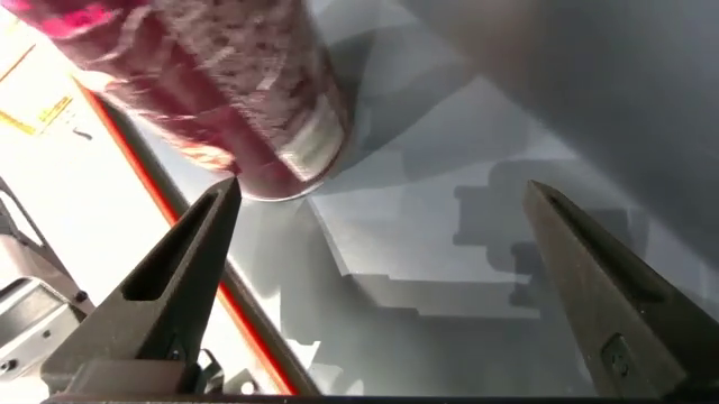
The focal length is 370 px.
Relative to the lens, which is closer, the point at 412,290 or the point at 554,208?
the point at 554,208

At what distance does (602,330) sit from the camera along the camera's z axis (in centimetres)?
8.1

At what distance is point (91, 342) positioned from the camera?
0.065 meters

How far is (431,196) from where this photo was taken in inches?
6.39

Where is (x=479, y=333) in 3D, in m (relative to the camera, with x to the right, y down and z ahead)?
(0.048, 0.052, 0.144)

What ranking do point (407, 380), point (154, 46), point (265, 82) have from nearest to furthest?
point (154, 46), point (265, 82), point (407, 380)

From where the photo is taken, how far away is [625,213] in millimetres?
150

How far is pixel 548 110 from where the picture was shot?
0.163 meters

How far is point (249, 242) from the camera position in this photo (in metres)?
0.171

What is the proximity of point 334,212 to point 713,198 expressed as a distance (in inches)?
6.29

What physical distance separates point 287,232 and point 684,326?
5.42 inches

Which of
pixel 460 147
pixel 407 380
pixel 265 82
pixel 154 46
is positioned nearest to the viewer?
pixel 154 46

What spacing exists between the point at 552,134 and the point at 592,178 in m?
0.025

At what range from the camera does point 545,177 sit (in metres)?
0.157

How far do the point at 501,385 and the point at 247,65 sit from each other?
0.459ft

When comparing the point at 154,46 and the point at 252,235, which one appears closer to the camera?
the point at 154,46

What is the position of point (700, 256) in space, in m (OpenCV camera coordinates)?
(0.137, 0.022, 0.144)

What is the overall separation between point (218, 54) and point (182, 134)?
0.032m

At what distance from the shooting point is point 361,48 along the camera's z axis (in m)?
0.187

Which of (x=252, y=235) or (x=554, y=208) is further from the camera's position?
(x=252, y=235)

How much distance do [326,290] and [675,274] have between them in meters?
0.140

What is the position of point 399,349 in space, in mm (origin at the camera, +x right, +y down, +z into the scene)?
(17, 59, 146)

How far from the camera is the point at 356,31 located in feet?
0.622
